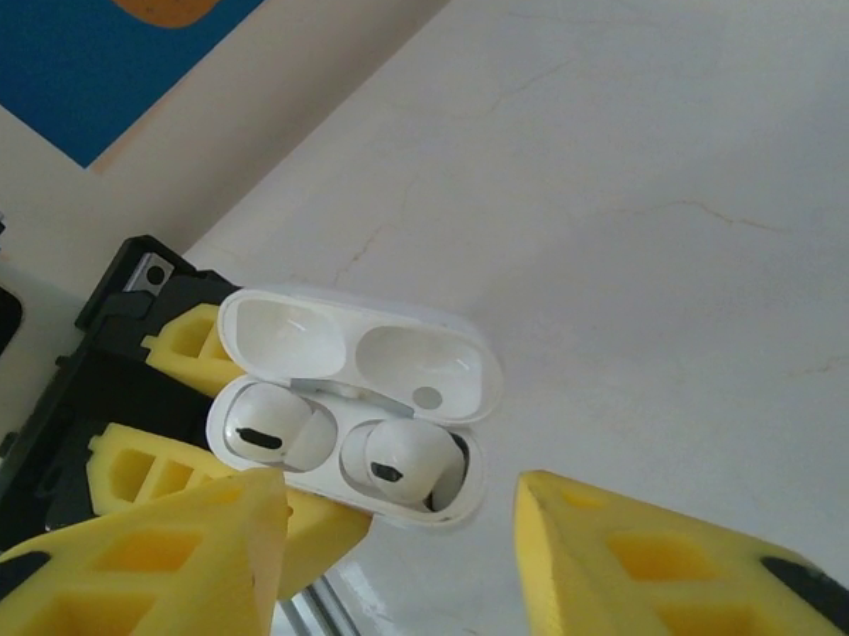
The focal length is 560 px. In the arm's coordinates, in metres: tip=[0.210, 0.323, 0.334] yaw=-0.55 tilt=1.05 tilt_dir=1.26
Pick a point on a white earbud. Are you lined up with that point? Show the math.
White earbud: at (274, 427)
Going straight down, the gripper lands at: (417, 503)
Error right in the image ~ -0.024 m
Error up in the image ~ 0.013 m
Image right, in the arm's axes = (cos(yaw), sin(yaw)) = (cos(-0.55), sin(-0.55)) = (0.853, -0.523)
Image up, in the arm's axes = (-sin(yaw), cos(yaw)) = (0.523, 0.853)
Move = error right * image right + error up * image up = -0.024 * (0.853, -0.523) + 0.013 * (0.523, 0.853) = (-0.014, 0.024) m
Goal = tip + move = (0.210, 0.323) + (-0.014, 0.024) = (0.196, 0.347) m
Distance to move = sqrt((-0.014)**2 + 0.024**2) = 0.028 m
Lined up (within 0.02 m)? 0.028 >= 0.02, so no
